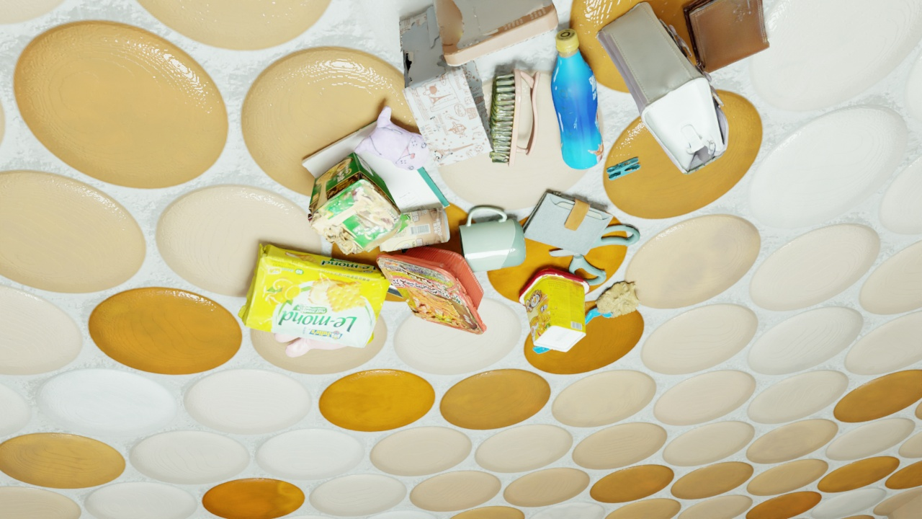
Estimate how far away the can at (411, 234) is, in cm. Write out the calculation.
Opposite edges: (379, 246), (449, 233)
Physical size ≈ 11.8 cm
Size in pixels = √((449 - 379)² + (246 - 233)²) = 71 px
Focal length ≈ 660 px
Distance = focal length × physical size / size in pixels = 660 × 11.8 / 71 = 109.7 cm
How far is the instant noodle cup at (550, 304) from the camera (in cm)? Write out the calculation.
Opposite edges: (554, 268), (554, 350)
Physical size ≈ 15.5 cm
Size in pixels = 350 - 268 = 82 px
Distance = focal length × physical size / size in pixels = 660 × 15.5 / 82 = 124.8 cm
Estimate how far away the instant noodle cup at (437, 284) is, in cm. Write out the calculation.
Opposite edges: (377, 264), (482, 292)
Physical size ≈ 18.5 cm
Size in pixels = √((482 - 377)² + (292 - 264)²) = 109 px
Distance = focal length × physical size / size in pixels = 660 × 18.5 / 109 = 112.0 cm
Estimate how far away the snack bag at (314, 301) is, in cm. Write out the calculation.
Opposite edges: (251, 283), (381, 310)
Physical size ≈ 23.3 cm
Size in pixels = √((381 - 251)² + (310 - 283)²) = 133 px
Distance = focal length × physical size / size in pixels = 660 × 23.3 / 133 = 115.6 cm
